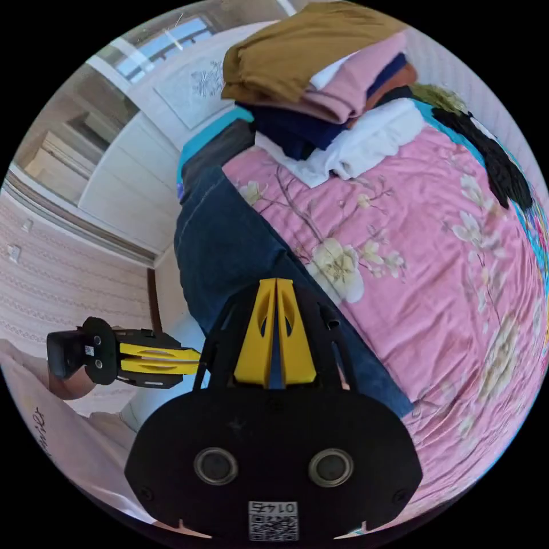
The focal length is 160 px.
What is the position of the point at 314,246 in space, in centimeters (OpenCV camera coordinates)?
(6.0, -4.6, 22.1)

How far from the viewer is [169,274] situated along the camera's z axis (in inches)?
45.37

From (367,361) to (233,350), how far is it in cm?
16.3

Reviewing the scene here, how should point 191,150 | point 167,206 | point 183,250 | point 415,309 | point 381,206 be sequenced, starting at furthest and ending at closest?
point 167,206
point 191,150
point 183,250
point 381,206
point 415,309

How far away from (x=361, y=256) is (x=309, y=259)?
7.1 centimetres

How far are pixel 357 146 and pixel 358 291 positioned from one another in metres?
0.238

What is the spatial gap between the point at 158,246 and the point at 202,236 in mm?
1253

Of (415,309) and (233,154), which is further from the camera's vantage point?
(233,154)

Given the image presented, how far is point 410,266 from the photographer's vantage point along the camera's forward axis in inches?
6.49

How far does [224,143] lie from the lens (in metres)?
0.389

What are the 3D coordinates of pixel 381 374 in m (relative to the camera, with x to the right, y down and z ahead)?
(0.125, 0.111, 0.140)

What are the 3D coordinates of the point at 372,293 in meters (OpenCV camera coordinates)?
(0.120, 0.017, 0.172)

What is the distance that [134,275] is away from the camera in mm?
1031

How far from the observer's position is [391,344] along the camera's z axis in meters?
0.149

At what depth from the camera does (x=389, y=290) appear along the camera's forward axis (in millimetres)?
166

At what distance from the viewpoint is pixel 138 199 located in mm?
761

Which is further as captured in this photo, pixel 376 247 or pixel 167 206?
pixel 167 206

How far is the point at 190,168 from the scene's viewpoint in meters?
0.435

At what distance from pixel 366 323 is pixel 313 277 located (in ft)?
0.294

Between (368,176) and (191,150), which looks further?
(191,150)

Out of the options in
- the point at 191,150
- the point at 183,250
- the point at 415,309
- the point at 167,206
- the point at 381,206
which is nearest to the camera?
the point at 415,309

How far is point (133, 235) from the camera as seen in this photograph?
3.111ft

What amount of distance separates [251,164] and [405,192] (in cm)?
32.5
